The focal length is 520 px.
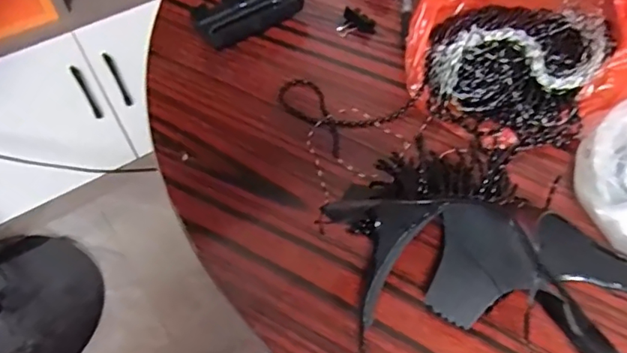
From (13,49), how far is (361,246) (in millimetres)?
829

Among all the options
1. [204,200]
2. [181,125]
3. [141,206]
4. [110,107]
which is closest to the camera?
[204,200]

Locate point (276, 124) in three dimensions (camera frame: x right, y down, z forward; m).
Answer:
(-0.030, -0.044, 0.463)

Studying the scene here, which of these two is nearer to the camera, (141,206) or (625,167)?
(625,167)

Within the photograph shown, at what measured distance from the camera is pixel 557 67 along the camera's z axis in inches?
16.64

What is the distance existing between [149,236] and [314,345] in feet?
3.363

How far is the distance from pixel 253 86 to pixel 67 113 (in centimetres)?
74.2

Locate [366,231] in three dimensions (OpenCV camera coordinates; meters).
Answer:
(0.041, 0.042, 0.386)

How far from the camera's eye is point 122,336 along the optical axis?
1.076 metres

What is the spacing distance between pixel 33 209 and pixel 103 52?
1.336ft

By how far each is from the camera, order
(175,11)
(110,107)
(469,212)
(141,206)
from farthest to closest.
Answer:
(141,206)
(110,107)
(175,11)
(469,212)

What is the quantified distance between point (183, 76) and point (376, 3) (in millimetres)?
224

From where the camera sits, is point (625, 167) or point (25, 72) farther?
point (25, 72)

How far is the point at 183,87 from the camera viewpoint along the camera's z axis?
49.5cm

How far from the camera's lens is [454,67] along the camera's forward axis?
1.371 feet

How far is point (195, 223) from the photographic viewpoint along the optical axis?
40.2cm

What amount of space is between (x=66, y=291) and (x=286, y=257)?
3.083ft

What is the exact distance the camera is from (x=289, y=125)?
46.1 centimetres

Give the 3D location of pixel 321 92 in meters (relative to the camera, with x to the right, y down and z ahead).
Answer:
(0.009, -0.076, 0.489)

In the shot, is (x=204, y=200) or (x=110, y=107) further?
(x=110, y=107)

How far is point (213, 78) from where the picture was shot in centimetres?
50.3

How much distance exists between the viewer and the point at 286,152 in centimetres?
43.9

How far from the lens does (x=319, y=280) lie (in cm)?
38.4
